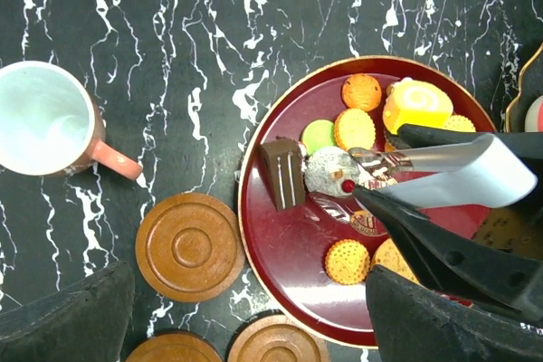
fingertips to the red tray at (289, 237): 10.4in
